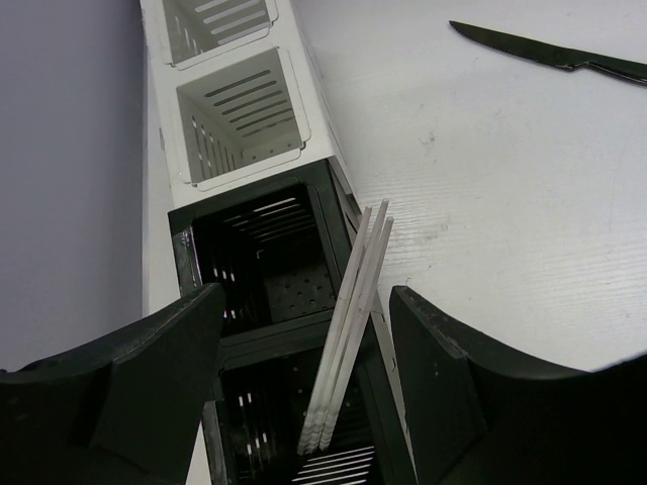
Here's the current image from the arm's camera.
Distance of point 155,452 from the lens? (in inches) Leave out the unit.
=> 3.5
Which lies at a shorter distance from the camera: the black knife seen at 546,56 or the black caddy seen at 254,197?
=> black caddy
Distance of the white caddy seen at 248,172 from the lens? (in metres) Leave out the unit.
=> 0.238
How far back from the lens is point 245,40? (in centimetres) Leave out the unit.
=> 25.7
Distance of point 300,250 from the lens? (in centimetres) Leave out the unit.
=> 33.3
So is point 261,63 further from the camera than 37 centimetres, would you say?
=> No
